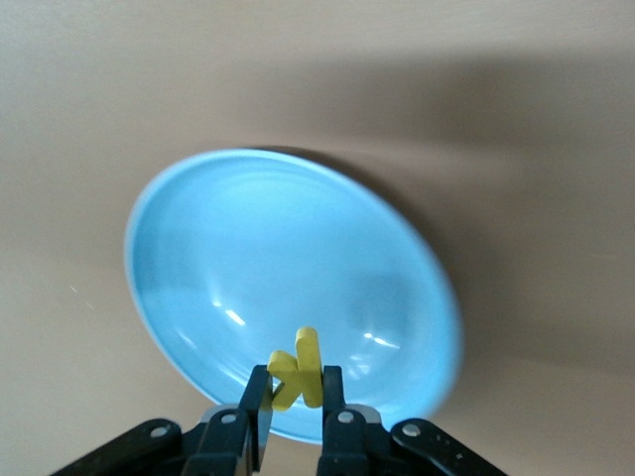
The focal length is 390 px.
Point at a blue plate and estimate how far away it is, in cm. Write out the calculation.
Pixel: (254, 245)
Opposite edges: (126, 260), (458, 308)
Span in the image = √((458 - 126)² + (308 - 260)²) = 335 px
Physical span ≈ 19.6 cm
Depth = focal length · physical span / span in the image = 390 · 19.6 / 335 = 22.8 cm
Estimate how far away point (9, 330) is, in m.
0.371
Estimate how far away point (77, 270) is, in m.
0.295
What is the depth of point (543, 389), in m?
0.209
